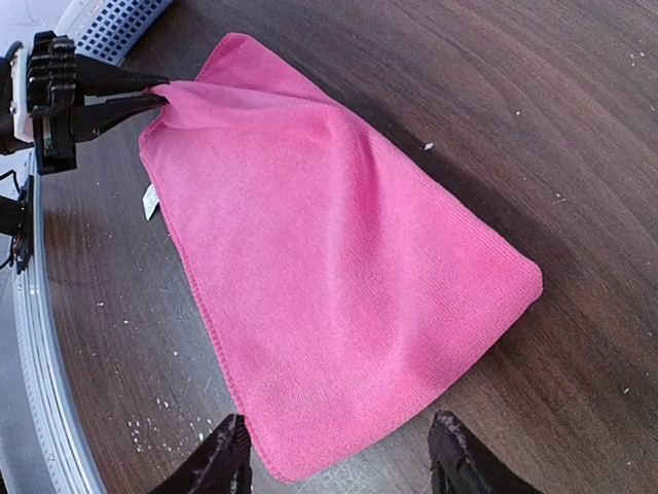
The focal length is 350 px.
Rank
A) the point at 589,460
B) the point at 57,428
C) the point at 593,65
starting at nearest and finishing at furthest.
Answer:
the point at 589,460
the point at 593,65
the point at 57,428

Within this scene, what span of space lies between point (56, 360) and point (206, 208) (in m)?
0.317

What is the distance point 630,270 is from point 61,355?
50.8cm

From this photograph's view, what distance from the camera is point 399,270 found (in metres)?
0.155

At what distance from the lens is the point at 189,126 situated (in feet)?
0.786

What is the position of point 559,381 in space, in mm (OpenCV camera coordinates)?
(102, 62, 127)

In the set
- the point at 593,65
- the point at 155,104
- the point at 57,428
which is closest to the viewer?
the point at 593,65

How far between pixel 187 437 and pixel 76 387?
19.0 centimetres

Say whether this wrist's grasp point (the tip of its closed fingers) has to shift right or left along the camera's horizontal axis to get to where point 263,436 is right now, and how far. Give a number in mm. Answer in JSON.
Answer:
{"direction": "left", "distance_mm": 37}

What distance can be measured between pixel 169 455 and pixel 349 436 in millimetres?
165

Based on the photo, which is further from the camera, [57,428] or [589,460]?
[57,428]

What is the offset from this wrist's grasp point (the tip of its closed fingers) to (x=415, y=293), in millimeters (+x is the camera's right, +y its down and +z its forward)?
(33, -34, 52)

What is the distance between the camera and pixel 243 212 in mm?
202

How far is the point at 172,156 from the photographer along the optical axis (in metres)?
0.247

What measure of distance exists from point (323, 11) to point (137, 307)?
0.924 feet

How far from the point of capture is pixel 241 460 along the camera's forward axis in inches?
3.25

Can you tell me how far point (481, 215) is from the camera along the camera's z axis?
6.28 inches

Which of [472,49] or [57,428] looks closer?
[472,49]

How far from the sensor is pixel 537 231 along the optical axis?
0.145 m

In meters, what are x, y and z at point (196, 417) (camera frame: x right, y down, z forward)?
(-0.093, 0.117, 0.205)

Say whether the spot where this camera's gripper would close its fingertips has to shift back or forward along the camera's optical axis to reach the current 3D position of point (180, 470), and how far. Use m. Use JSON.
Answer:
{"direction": "back", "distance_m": 0.032}

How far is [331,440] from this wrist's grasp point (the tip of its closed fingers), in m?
0.062

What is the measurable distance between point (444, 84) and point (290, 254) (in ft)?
0.428

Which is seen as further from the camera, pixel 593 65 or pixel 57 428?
pixel 57 428

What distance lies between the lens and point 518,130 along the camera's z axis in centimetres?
15.8

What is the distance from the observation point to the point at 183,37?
0.323 meters

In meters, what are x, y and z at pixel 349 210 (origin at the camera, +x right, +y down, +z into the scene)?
(0.007, -0.016, 0.166)
